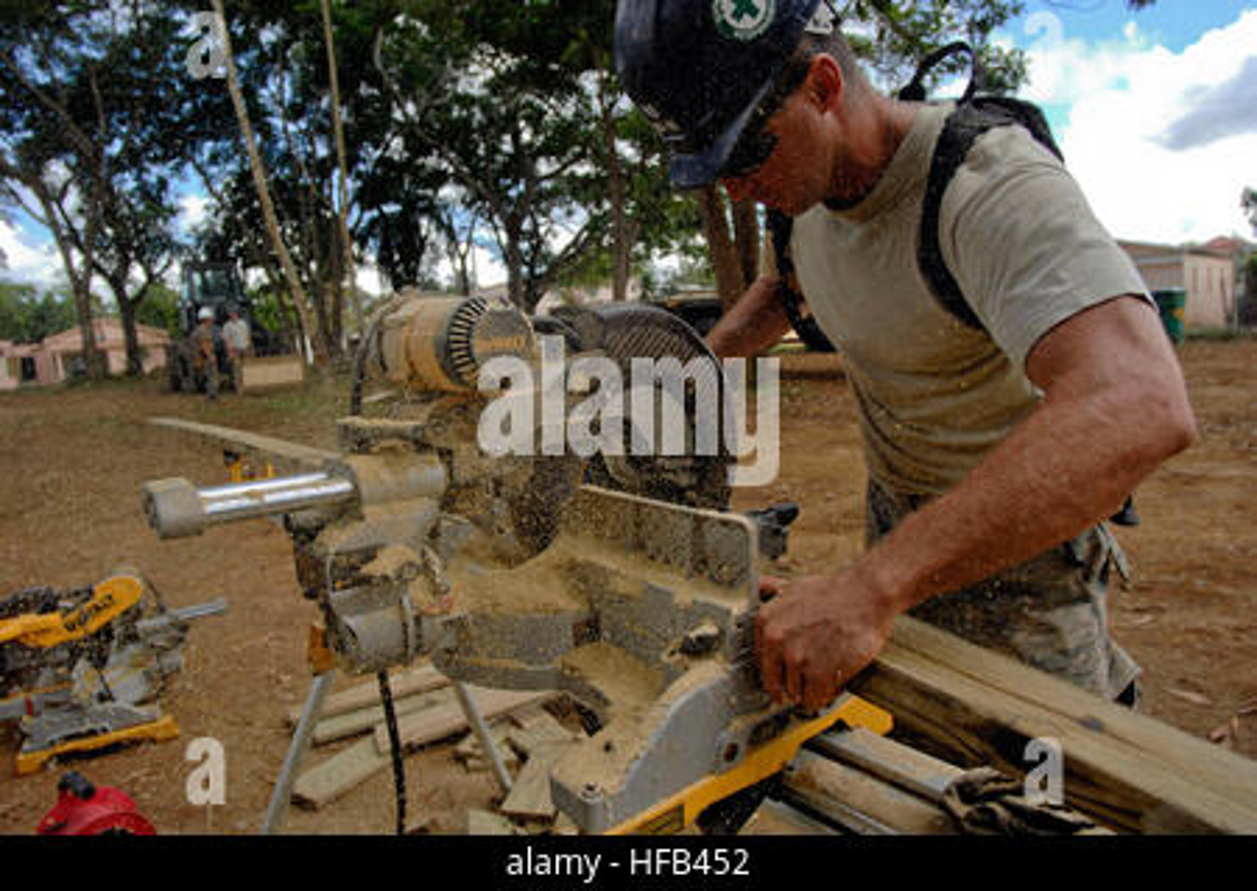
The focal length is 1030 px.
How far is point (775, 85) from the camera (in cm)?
104.8
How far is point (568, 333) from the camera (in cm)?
132.6
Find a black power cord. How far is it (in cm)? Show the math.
Location: (395, 747)
Endpoints: (384, 671), (403, 833)
Size in the image = √((403 - 384)² + (833 - 671)²) = 163 px
True size ≈ 22.0 cm
Distance = focal length × true size / size in the image = 1030 × 22.0 / 163 = 139.0 cm
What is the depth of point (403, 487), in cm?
118.2
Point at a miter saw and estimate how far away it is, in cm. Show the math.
Location: (537, 562)
Endpoints: (347, 417), (794, 752)
Size in the image = √((794 - 347)² + (752 - 417)²) = 559 px
True size ≈ 62.2 cm
Distance = focal length × true size / size in the image = 1030 × 62.2 / 559 = 114.6 cm
